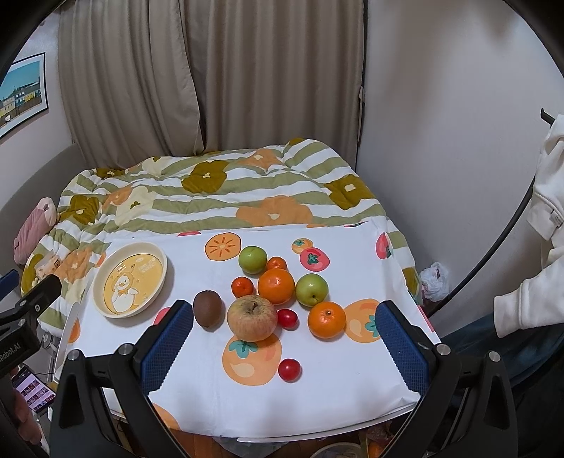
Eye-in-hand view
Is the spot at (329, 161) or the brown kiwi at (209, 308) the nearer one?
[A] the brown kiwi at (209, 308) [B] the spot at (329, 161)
[A] the brown kiwi at (209, 308)
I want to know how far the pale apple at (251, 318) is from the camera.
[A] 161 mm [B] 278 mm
[B] 278 mm
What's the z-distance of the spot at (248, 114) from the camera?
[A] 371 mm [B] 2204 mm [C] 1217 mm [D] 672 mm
[C] 1217 mm
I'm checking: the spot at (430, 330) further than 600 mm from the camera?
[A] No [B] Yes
[A] No
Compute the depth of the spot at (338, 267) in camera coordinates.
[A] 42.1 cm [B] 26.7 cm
[A] 42.1 cm
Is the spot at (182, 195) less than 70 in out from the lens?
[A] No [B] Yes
[B] Yes
